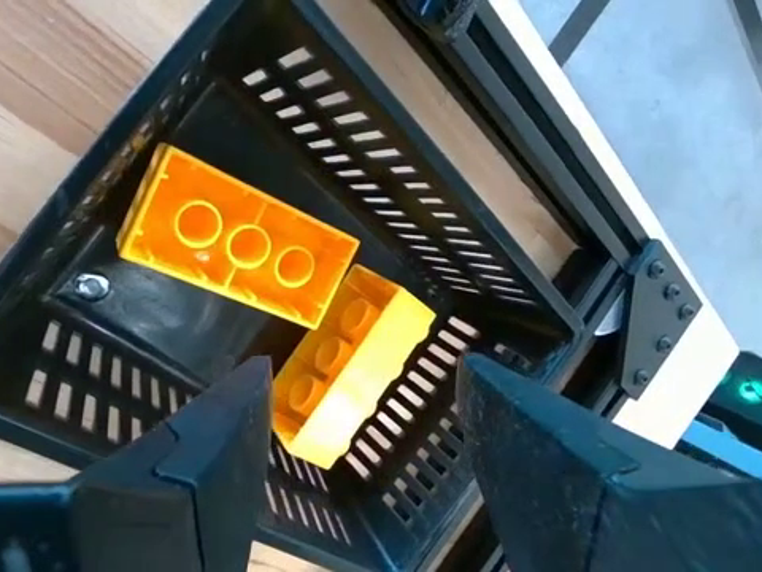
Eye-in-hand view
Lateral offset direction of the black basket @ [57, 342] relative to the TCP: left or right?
Left

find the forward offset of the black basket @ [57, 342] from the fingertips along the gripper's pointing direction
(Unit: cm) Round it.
3 cm

